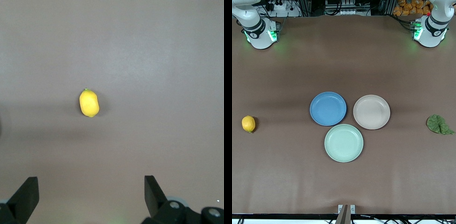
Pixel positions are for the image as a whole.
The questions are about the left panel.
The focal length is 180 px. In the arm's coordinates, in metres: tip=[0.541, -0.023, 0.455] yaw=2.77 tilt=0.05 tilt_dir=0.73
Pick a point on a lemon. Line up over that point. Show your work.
Lemon: at (88, 103)
Where the gripper would land: (102, 108)
Error right in the picture ~ -0.040 m
Error up in the picture ~ 0.024 m
Picture right, in the arm's axes = (cos(yaw), sin(yaw)) = (cos(2.77), sin(2.77)) = (-0.932, 0.363)
Picture up, in the arm's axes = (-sin(yaw), cos(yaw)) = (-0.363, -0.932)
Move = error right * picture right + error up * picture up = -0.040 * (-0.932, 0.363) + 0.024 * (-0.363, -0.932) = (0.029, -0.037) m
New position = tip + move = (0.541, -0.023) + (0.029, -0.037) = (0.570, -0.060) m
Distance to move = sqrt(0.029**2 + (-0.037)**2) = 0.047 m
Lined up to begin with (within 0.02 m)? 0.047 >= 0.02, so no
